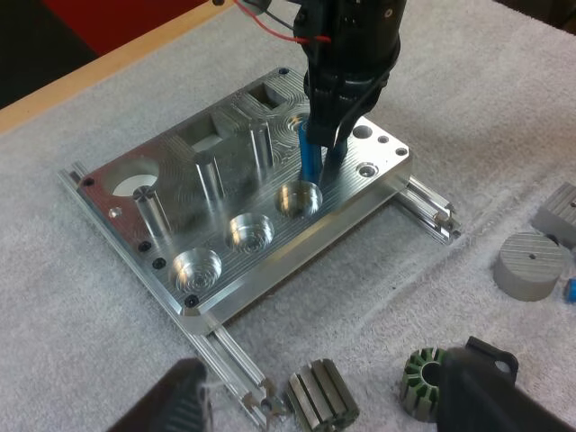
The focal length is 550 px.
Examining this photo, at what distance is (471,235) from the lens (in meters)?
0.490

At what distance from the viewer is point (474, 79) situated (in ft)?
2.042

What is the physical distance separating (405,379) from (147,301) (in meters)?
0.227

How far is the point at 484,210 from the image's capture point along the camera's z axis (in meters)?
0.507

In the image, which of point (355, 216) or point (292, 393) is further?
point (355, 216)

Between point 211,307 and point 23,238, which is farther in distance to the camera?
point 23,238

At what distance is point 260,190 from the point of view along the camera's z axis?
46.5 centimetres

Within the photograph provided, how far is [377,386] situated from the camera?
41.1 centimetres

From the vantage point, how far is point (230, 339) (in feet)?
1.372

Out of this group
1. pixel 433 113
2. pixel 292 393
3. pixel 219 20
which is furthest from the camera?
pixel 219 20

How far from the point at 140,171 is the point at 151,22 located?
683 mm

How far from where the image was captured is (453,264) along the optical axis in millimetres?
474

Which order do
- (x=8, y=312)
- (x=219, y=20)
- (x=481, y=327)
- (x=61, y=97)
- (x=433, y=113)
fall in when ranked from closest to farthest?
1. (x=481, y=327)
2. (x=8, y=312)
3. (x=433, y=113)
4. (x=61, y=97)
5. (x=219, y=20)

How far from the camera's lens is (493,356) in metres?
0.409

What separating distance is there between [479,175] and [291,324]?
23.8 centimetres

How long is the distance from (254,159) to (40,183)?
0.240 metres

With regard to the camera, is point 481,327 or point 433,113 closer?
point 481,327

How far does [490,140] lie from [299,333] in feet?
0.938

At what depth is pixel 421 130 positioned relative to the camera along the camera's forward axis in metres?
0.579

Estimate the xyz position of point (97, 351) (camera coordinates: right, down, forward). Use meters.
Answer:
(-0.163, 0.101, 0.445)

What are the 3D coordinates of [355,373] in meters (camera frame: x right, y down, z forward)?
(0.043, 0.113, 0.419)

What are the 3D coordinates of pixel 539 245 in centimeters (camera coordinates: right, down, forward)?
(19.3, 1.6, 44.6)

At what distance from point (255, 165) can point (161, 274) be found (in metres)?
0.129
